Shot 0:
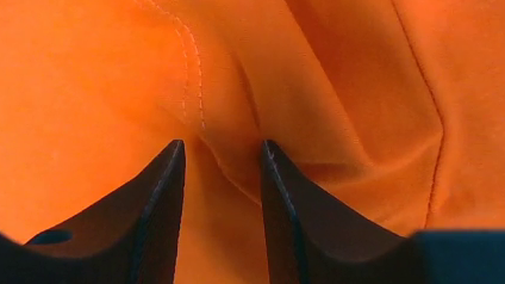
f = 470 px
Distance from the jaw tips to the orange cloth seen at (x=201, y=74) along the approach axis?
0.025 meters.

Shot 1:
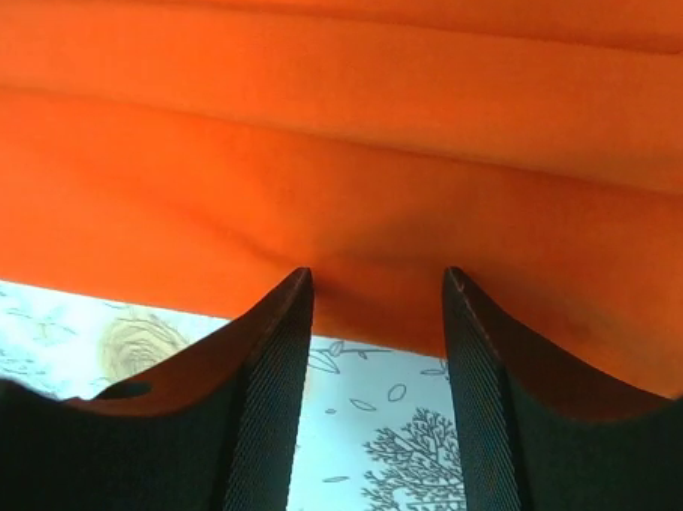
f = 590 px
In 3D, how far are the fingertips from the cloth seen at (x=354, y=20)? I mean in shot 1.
0.064 meters.

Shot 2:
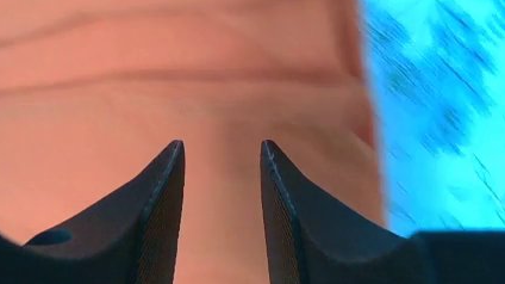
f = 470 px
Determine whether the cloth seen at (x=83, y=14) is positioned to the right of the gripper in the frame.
No.

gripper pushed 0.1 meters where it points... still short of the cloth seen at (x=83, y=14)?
No.

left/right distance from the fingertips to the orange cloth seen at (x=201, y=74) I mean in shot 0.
Left: 0.007 meters.

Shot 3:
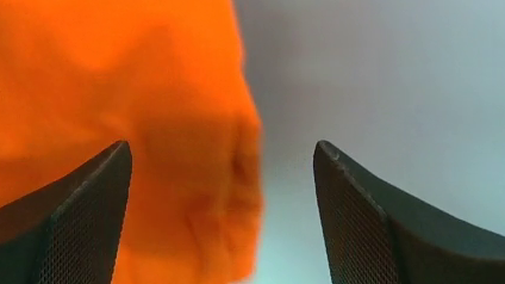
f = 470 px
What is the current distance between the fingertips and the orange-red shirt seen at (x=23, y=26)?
0.082 meters.

